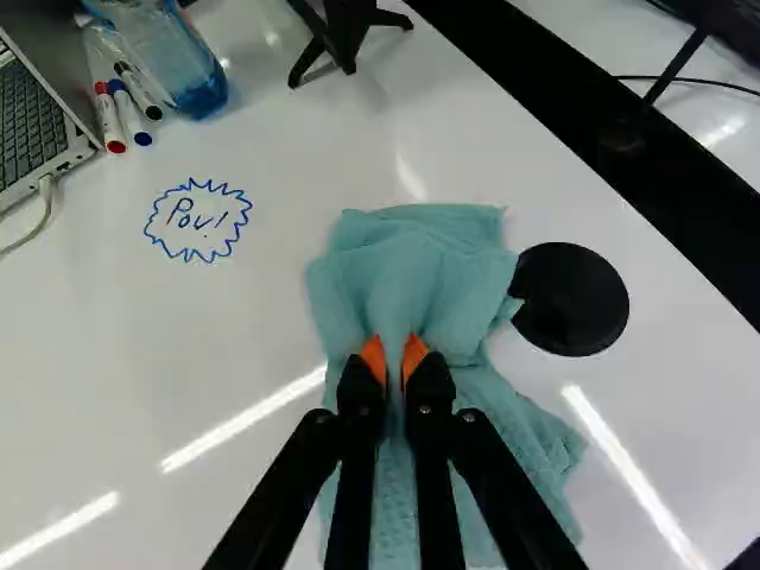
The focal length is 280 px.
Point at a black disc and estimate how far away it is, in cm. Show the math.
Position in the image: (570, 301)
Opposite edges: (568, 244), (568, 356)
Size in the image = 356 - 244 = 112 px
Actual size ≈ 8.9 cm
Distance from the camera = focal length * actual size / size in the image = 280 * 8.9 / 112 = 22.2 cm
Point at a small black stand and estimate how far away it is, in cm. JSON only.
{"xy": [346, 29], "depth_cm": 22.5}
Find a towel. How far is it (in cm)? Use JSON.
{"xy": [416, 267], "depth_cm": 20.5}
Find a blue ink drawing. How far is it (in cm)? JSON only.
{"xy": [198, 221], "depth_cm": 27.1}
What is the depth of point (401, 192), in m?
0.256
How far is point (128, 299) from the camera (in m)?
0.253
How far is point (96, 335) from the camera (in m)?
0.246
